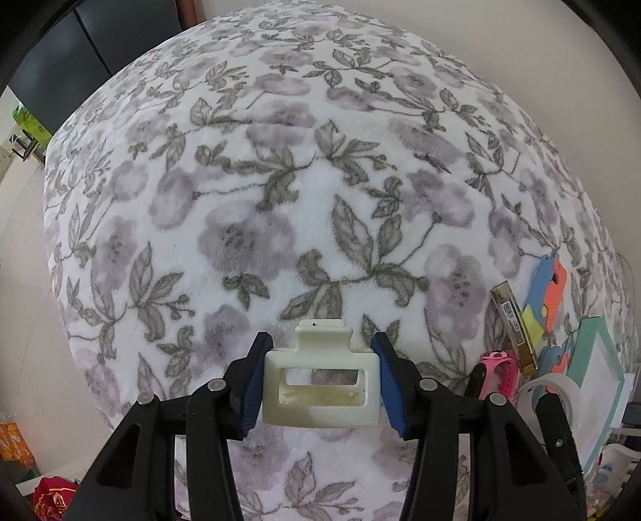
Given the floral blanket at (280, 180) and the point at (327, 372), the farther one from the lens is the floral blanket at (280, 180).
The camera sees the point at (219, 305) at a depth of 16.1 centimetres.
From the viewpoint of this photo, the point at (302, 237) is 17.3 centimetres away.
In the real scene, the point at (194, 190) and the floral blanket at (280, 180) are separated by 7.5 centimetres, point to point.
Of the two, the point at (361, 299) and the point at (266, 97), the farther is the point at (266, 97).
